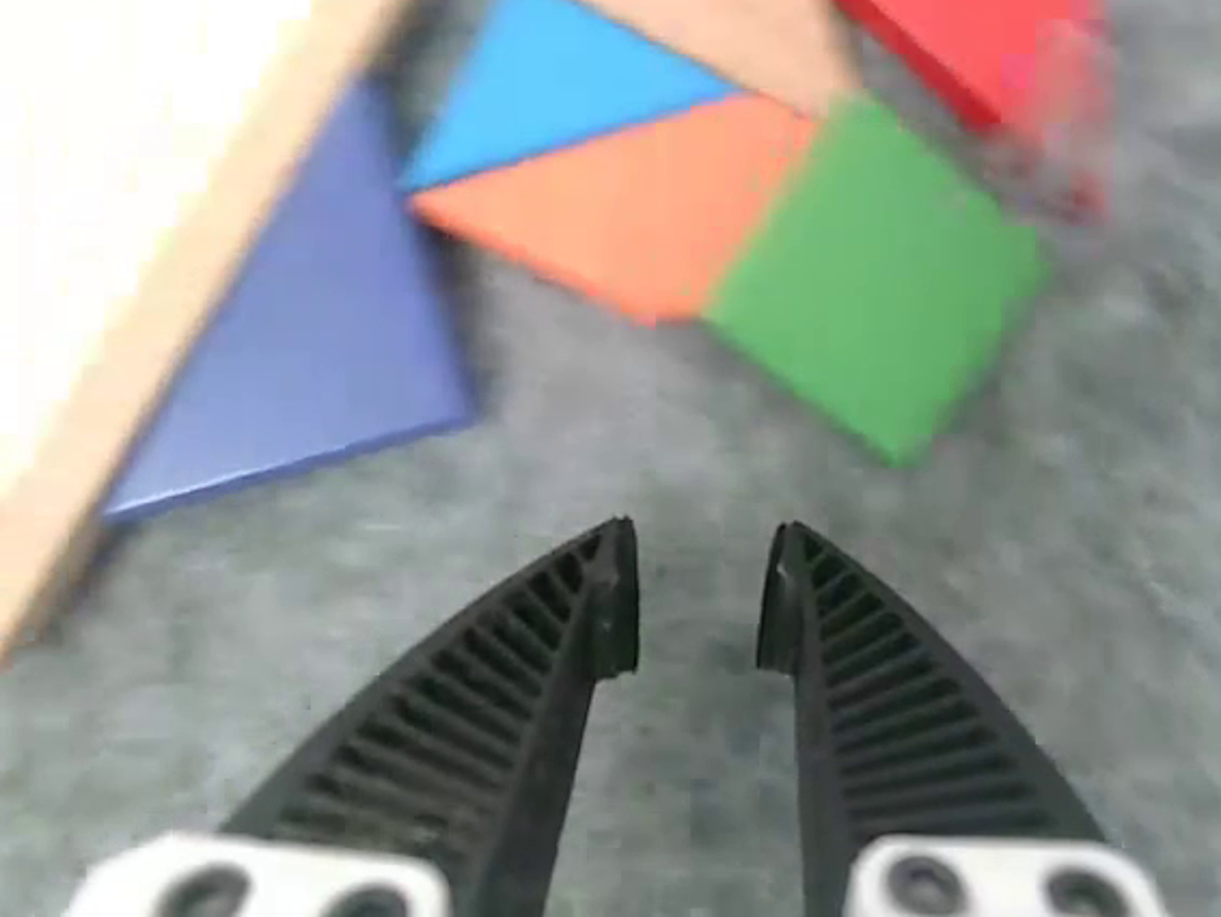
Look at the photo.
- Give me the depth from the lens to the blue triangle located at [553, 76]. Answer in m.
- 0.13 metres
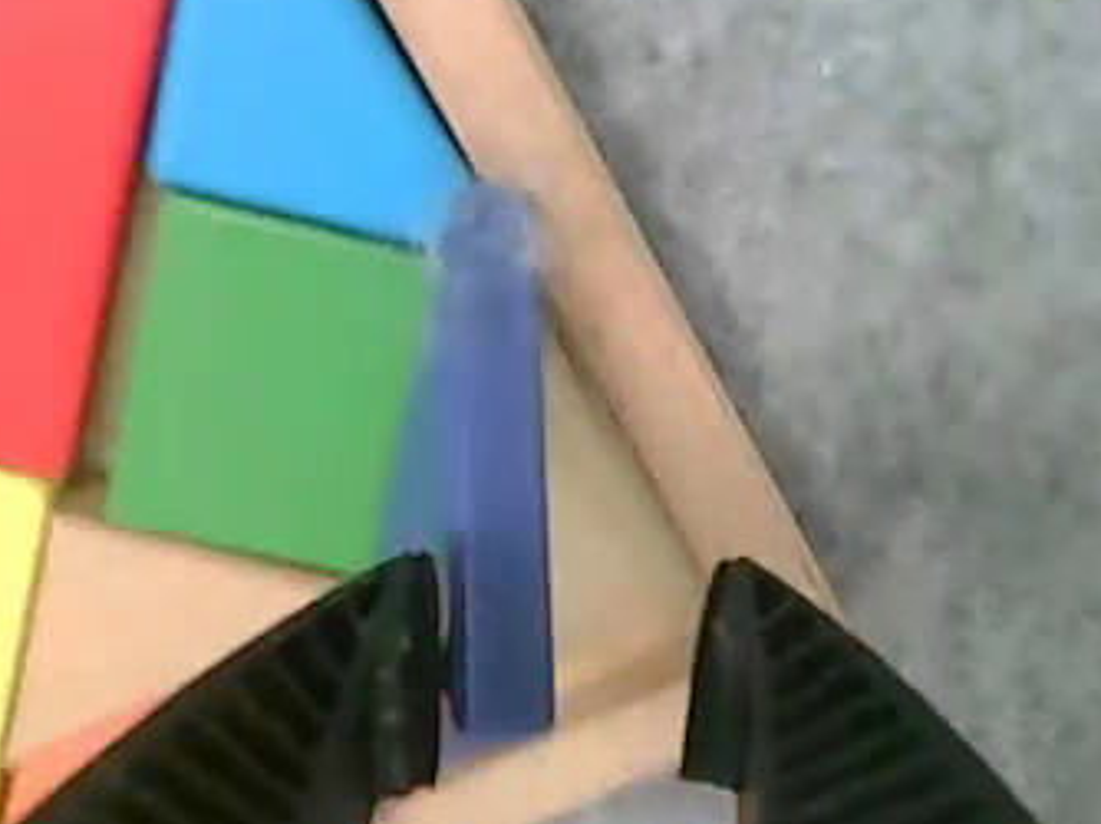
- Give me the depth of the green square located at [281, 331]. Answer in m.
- 0.14 metres
